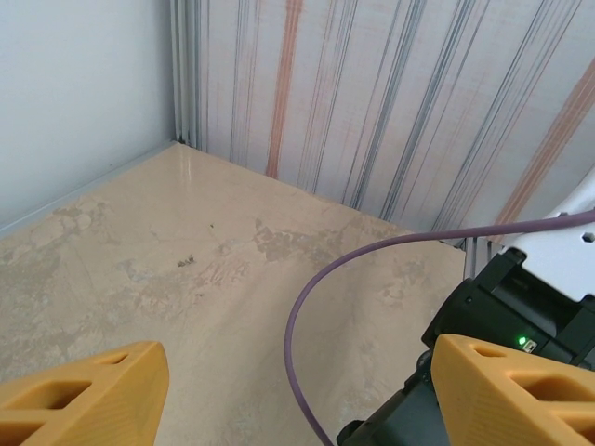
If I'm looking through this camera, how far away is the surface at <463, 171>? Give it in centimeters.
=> 71.6 cm
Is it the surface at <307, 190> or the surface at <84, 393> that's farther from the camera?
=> The surface at <307, 190>
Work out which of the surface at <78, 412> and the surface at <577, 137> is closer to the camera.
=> The surface at <78, 412>
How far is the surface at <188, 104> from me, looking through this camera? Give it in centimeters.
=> 89.6 cm
